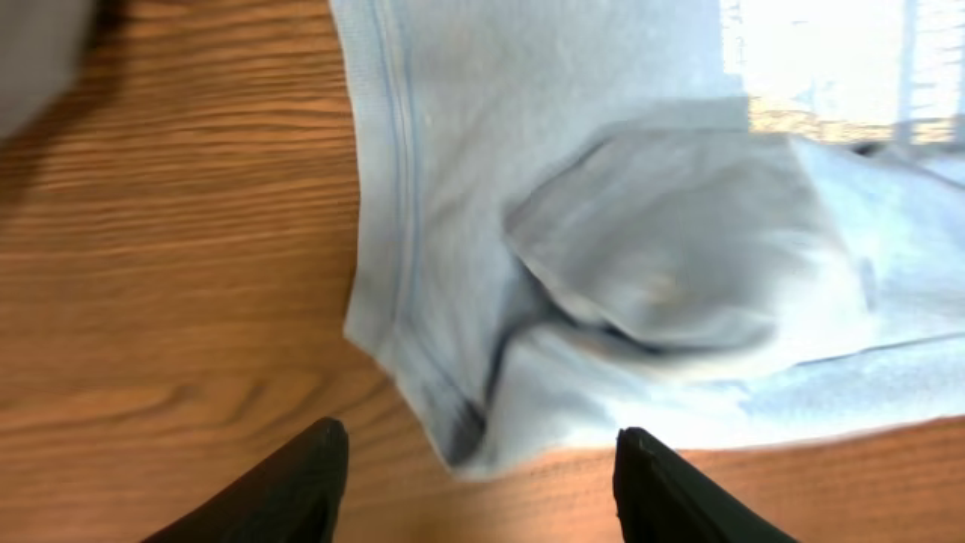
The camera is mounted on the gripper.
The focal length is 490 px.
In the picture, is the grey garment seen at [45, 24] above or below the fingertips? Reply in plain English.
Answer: In the picture, the grey garment seen at [45, 24] is above the fingertips.
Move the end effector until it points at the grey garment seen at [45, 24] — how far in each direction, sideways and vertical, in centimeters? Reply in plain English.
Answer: 12.8 cm left and 7.5 cm up to line up with the grey garment seen at [45, 24].
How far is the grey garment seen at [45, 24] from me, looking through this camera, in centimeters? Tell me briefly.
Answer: Estimated at 14.3 cm.
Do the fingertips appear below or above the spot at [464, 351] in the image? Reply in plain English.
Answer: The fingertips appear below the spot at [464, 351] in the image.
